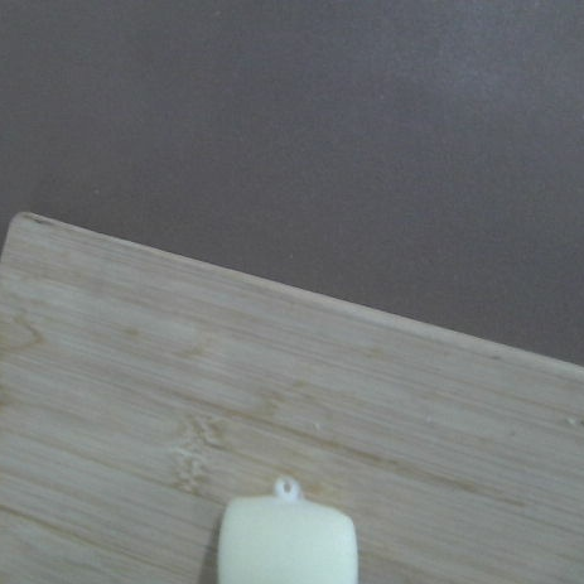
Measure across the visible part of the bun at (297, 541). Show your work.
True span ~ 3.4 cm
Edges: (218, 541), (356, 541)
Span in the image = 356 - 218 = 138 px
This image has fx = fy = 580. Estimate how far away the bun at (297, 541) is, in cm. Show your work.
Distance = focal length * true span / span in the image = 580 * 3.4 / 138 = 14.3 cm
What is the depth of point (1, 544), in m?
0.17
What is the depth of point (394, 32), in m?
0.18
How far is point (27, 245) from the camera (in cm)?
17.4
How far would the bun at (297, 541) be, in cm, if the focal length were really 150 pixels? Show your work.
Distance = focal length * true span / span in the image = 150 * 3.4 / 138 = 3.7 cm
